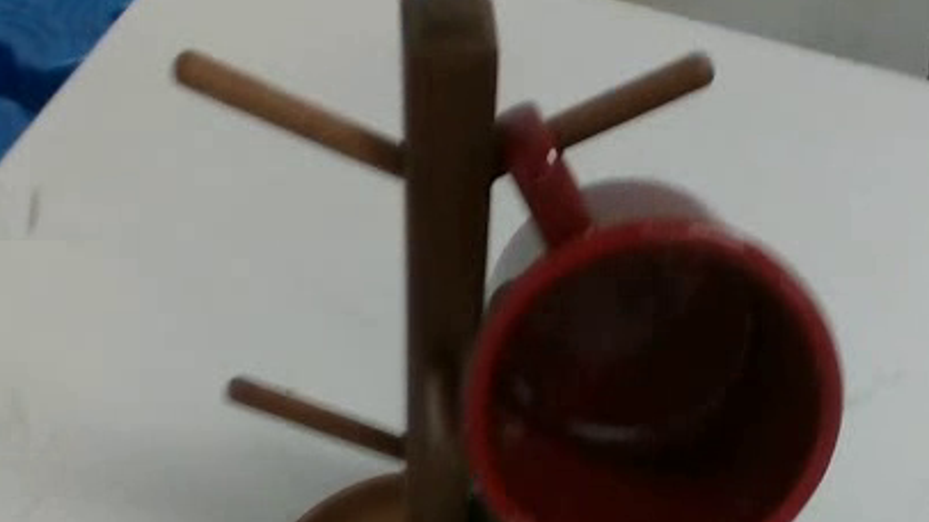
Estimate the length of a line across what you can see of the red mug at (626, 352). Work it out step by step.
Physical size ≈ 9.3 cm
Endpoints: (479, 334), (840, 380)
Size in the image = √((840 - 479)² + (380 - 334)²) = 364 px
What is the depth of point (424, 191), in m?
0.358
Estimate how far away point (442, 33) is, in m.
0.328
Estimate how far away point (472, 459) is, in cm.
35.4
